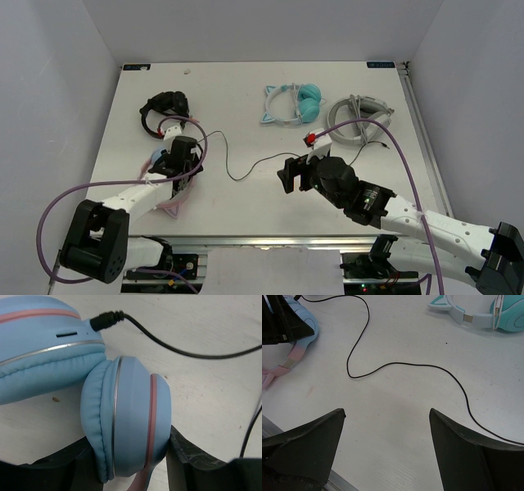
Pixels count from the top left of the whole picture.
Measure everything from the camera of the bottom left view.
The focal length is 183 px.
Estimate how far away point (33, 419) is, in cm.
16.7
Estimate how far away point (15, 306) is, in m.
0.093
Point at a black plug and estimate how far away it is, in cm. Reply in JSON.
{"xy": [106, 320], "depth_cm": 10.7}
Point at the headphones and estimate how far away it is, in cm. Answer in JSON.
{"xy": [131, 420], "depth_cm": 10.0}
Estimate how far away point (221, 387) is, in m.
0.184
